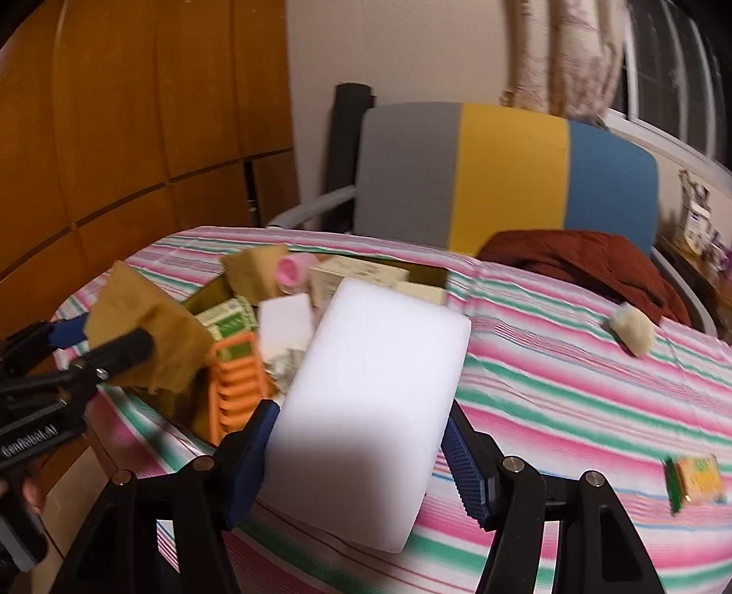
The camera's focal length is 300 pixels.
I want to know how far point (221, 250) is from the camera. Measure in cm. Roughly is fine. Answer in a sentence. The distance from the camera to point (221, 250) is 59 centimetres.
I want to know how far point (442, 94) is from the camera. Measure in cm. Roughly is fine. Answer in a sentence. The distance from the camera to point (442, 94) is 103 centimetres.
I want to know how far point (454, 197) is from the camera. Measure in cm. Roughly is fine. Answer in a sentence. The distance from the camera to point (454, 197) is 94 centimetres.
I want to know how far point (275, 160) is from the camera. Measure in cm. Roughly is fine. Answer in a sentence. The distance from the camera to point (275, 160) is 132 centimetres.
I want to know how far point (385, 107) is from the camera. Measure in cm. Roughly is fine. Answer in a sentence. The distance from the camera to point (385, 107) is 99 centimetres.
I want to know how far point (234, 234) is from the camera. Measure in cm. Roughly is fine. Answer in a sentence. The distance from the camera to point (234, 234) is 68 centimetres.
